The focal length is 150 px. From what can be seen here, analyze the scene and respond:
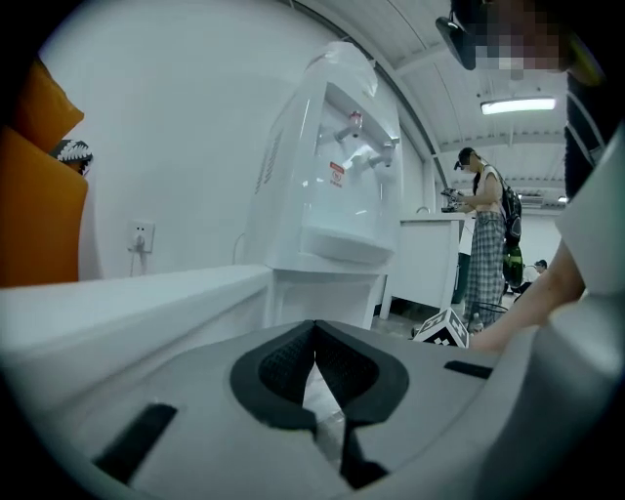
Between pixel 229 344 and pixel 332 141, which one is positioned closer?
pixel 229 344

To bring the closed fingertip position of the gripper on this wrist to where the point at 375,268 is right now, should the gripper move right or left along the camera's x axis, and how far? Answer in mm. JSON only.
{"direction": "right", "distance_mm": 110}

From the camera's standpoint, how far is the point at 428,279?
834mm

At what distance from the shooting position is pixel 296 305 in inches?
9.39

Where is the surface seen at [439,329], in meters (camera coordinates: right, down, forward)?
(0.183, 0.117, 0.159)

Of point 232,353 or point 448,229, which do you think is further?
point 448,229

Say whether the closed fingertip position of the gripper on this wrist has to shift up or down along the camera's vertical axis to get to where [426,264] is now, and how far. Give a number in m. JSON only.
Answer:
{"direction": "down", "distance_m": 0.049}

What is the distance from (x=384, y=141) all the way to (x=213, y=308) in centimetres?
45.0

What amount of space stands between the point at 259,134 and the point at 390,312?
1458 mm

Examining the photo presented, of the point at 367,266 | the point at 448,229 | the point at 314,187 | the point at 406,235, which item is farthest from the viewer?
the point at 406,235

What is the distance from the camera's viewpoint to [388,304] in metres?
1.01

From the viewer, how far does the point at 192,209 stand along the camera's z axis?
1.238ft

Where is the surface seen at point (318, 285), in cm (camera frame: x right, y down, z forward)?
(1.0, 6.4, 25.4)

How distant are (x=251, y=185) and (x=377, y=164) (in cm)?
41.0

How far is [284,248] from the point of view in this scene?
6.68 inches

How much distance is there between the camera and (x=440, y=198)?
2.91m

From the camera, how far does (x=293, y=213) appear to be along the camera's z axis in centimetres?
17.4

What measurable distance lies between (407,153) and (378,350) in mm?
2606

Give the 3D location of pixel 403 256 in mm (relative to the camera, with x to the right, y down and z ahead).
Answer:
(665, 53, 985)

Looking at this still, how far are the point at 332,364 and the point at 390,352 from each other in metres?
0.04

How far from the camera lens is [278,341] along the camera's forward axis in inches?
2.98

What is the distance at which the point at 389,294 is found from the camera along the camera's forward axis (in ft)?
3.32

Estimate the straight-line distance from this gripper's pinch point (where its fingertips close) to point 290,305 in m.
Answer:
0.13

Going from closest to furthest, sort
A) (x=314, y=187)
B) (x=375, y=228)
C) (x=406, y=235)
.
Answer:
1. (x=314, y=187)
2. (x=375, y=228)
3. (x=406, y=235)

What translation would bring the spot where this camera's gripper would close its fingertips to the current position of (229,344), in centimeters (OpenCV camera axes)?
(-5.6, 0.1, -4.1)

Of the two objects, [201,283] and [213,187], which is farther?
[213,187]

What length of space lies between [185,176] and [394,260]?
2.100ft
